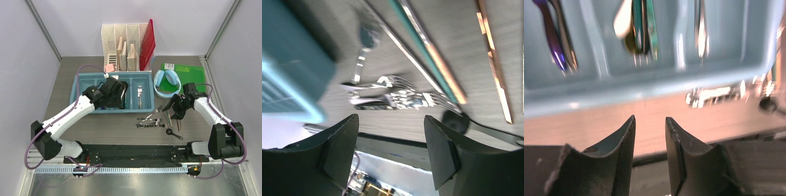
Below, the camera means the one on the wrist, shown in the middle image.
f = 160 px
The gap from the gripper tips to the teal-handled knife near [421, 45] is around 7 cm.
